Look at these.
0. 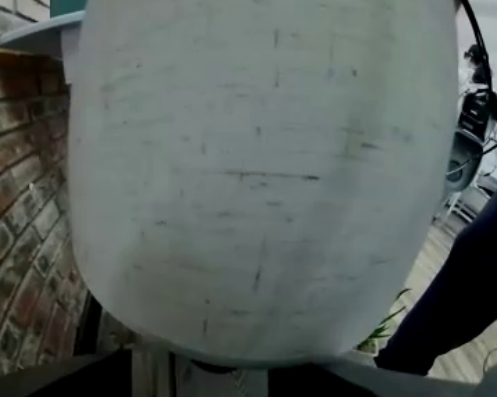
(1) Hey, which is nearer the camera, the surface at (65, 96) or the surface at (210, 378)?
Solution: the surface at (210, 378)
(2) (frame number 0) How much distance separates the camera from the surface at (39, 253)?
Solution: around 28.7cm
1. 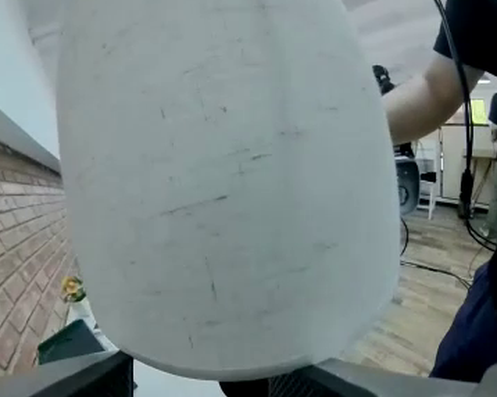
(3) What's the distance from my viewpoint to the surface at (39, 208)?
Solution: around 72.0cm
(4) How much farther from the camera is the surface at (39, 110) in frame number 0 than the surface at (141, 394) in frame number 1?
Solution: 8.9cm
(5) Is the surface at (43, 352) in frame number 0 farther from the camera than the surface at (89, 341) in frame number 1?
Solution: no
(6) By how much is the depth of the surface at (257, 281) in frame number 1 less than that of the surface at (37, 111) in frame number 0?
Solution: 26.4cm
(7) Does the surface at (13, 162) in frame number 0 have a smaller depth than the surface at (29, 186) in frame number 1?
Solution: yes
